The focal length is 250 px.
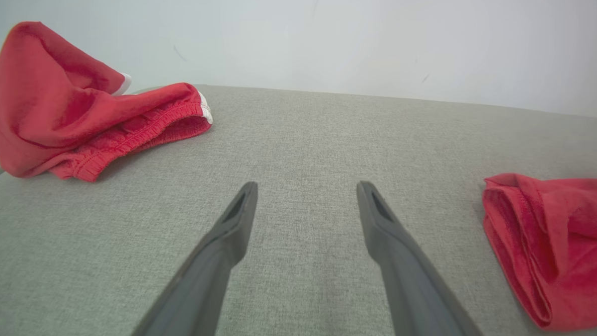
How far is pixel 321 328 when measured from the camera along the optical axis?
0.139 m

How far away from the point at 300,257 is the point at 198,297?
11.6 centimetres

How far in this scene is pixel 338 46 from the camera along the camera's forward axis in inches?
21.49

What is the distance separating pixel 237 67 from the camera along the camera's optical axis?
58.3 cm

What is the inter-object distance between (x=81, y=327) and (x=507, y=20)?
779 mm

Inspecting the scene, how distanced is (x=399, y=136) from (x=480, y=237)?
5.62 inches

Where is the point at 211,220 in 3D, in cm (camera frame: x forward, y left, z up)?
(19.2, 6.9, -4.1)

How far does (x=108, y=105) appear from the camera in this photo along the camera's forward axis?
8.92 inches

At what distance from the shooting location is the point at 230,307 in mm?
146

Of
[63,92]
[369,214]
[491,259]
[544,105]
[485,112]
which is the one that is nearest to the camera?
[369,214]

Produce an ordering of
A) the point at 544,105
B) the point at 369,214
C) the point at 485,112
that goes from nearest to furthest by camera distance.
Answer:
1. the point at 369,214
2. the point at 485,112
3. the point at 544,105

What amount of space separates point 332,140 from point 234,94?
0.209 m

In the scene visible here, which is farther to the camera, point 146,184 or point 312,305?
point 146,184

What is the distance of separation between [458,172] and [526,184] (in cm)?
6.7

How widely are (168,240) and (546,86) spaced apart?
2.678 feet

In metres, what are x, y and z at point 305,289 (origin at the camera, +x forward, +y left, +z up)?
(0.154, -0.004, -0.079)

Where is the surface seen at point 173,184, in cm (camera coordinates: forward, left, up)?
(22.1, 11.2, -1.5)

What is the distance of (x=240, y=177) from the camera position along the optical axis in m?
0.228

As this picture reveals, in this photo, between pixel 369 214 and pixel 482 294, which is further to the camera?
pixel 482 294

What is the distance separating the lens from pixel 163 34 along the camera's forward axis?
21.83 inches

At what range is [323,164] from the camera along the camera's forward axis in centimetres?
24.4

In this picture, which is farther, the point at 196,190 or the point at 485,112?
the point at 485,112

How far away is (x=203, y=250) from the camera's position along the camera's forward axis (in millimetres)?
72
